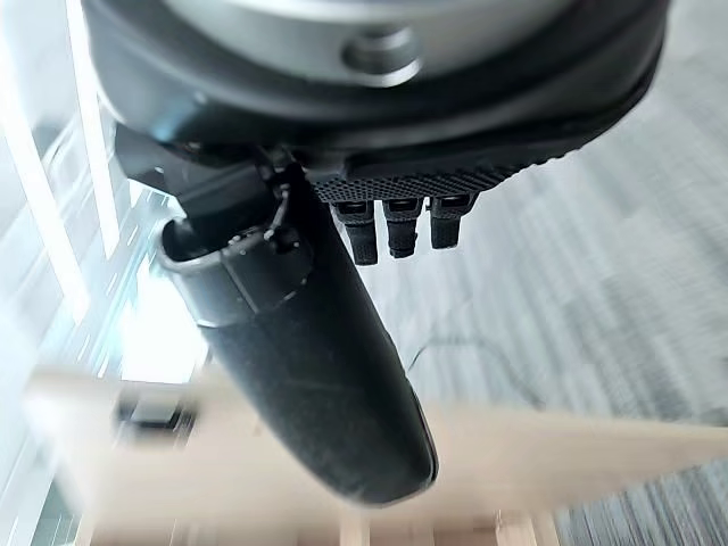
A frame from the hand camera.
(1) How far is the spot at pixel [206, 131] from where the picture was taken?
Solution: 0.052 m
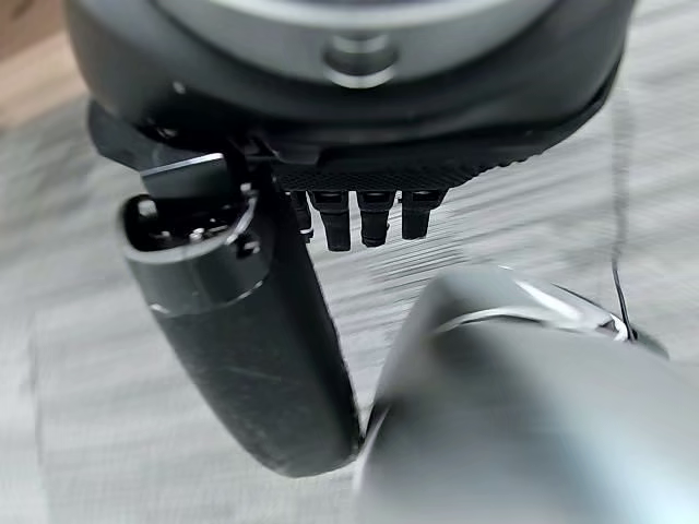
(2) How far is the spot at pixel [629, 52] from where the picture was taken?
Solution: 0.546 m
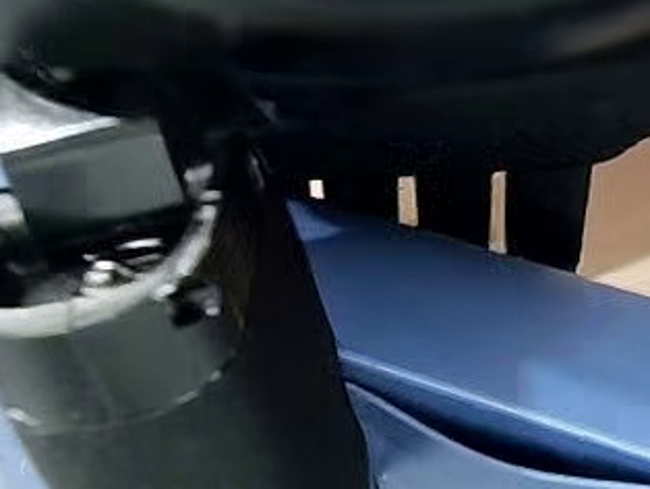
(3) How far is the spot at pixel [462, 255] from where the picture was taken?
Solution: 0.107 m
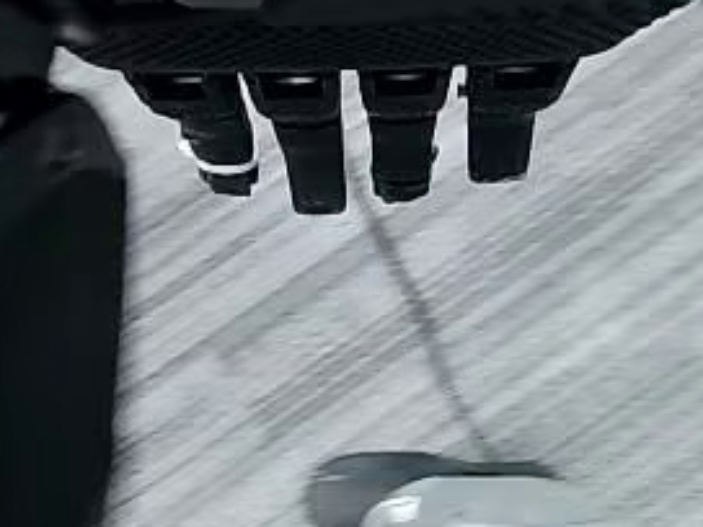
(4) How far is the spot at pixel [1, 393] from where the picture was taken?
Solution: 0.075 m
